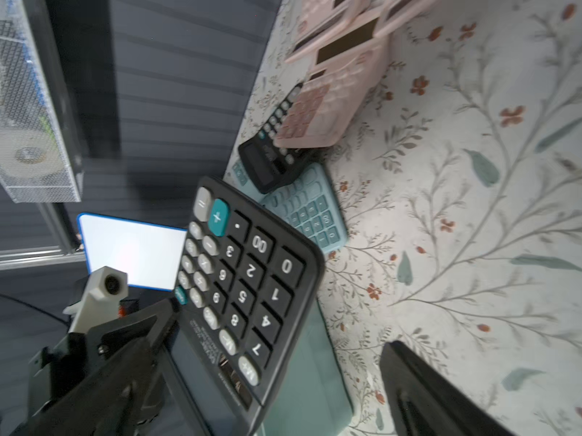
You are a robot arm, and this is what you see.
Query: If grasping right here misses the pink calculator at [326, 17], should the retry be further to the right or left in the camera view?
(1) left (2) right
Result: 2
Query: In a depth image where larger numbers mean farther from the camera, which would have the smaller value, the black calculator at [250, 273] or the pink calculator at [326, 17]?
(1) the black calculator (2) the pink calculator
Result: 1
